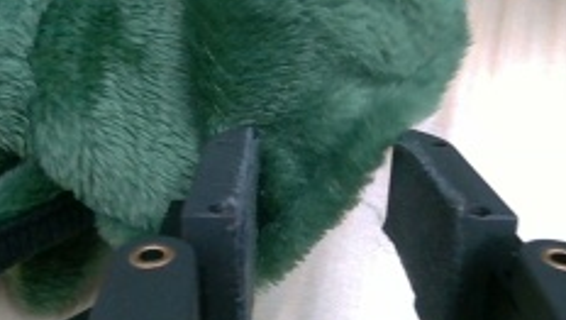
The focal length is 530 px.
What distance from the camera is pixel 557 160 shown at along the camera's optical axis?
0.190 metres

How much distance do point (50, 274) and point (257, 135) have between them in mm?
70

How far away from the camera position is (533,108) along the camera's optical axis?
19.9cm

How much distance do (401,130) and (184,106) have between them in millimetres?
53

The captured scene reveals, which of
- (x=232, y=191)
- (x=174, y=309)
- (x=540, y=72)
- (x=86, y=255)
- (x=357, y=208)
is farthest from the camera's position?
(x=540, y=72)

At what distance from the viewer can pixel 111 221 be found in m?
0.124

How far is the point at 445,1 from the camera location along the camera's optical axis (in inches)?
4.76

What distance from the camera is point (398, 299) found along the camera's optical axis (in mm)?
157

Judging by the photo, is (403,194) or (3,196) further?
(3,196)

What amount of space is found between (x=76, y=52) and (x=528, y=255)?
0.105 m

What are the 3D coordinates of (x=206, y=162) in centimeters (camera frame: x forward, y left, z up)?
(9.1, 1.3, 0.0)

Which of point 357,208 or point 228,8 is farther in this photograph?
point 357,208

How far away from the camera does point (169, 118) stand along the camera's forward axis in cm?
12.8

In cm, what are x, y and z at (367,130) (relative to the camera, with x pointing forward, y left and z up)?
(11.5, -1.8, 0.6)

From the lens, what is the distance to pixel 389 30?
0.118m

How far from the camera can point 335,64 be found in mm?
120

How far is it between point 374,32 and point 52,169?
0.261ft

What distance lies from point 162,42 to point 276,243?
0.184 feet

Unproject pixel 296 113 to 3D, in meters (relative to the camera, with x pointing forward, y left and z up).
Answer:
(0.125, -0.003, 0.011)

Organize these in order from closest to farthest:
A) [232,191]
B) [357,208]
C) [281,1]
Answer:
[232,191] → [281,1] → [357,208]

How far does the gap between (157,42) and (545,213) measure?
5.40 inches

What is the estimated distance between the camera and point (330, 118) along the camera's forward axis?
123 millimetres
